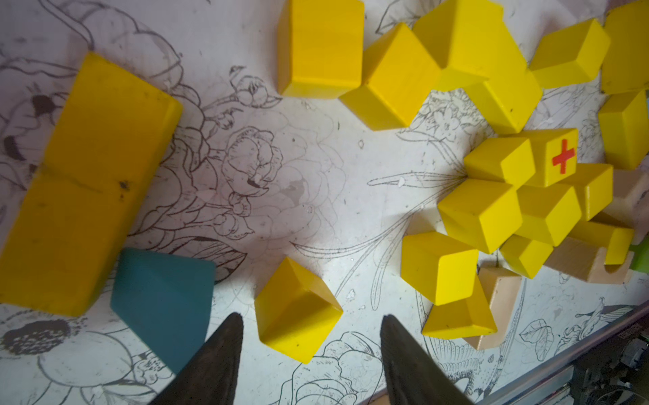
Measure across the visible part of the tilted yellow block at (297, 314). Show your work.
True span ≈ 4.0 cm
Opposite edges: (262, 290), (327, 335)
Apparent span = √((327 − 262)² + (335 − 290)²) = 79 px
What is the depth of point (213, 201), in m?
0.112
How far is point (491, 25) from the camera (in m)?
0.108
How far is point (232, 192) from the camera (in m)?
0.114
